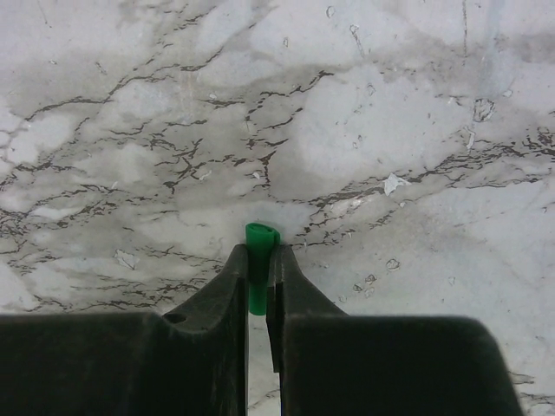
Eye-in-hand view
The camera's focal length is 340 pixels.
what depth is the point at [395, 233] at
about 147 millimeters
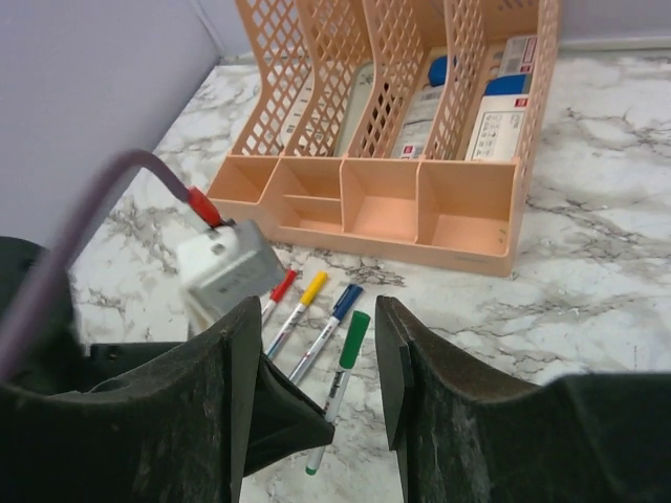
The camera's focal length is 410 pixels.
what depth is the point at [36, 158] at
about 621 millimeters
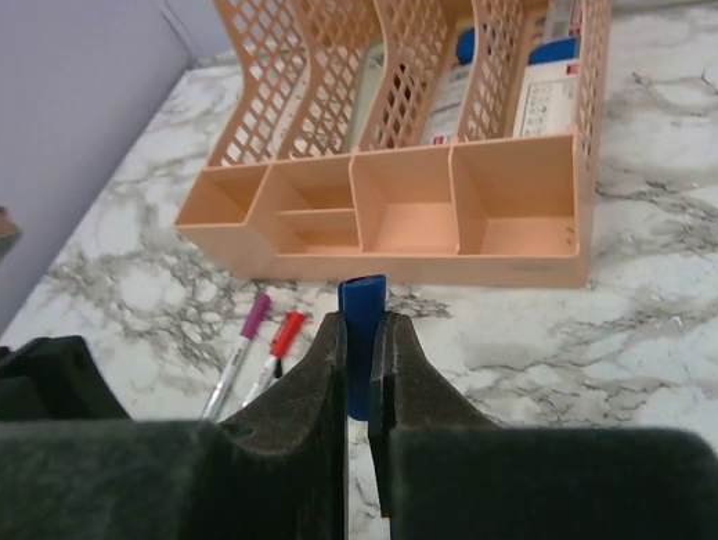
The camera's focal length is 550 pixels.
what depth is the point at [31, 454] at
about 35 millimeters
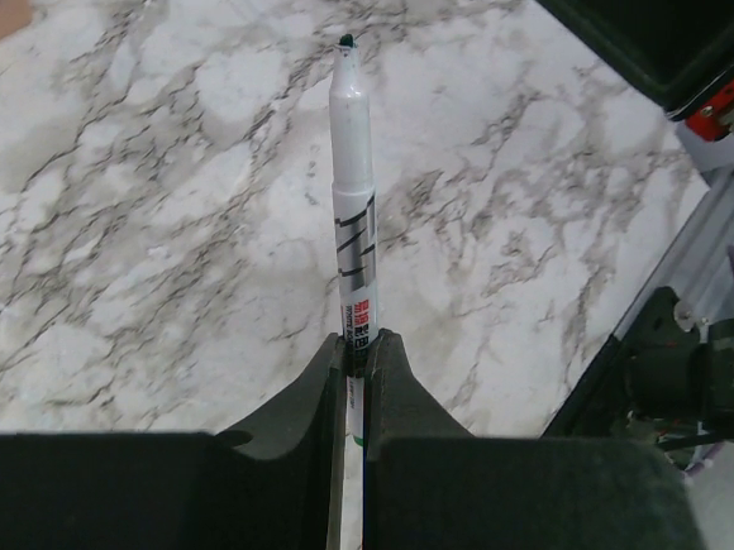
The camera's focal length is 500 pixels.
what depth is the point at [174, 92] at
about 299 millimeters
